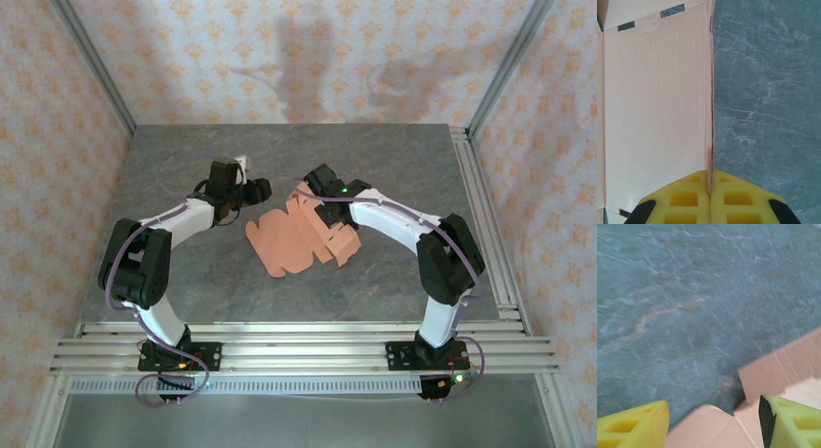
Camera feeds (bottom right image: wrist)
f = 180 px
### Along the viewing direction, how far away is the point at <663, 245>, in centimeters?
approx. 22.0 centimeters

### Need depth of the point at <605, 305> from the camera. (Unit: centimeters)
approx. 17.1 centimeters

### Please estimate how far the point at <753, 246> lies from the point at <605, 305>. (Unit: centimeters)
approx. 24.6 centimeters

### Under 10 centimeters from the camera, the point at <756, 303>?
no

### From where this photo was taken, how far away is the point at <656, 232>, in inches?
approx. 8.6 inches

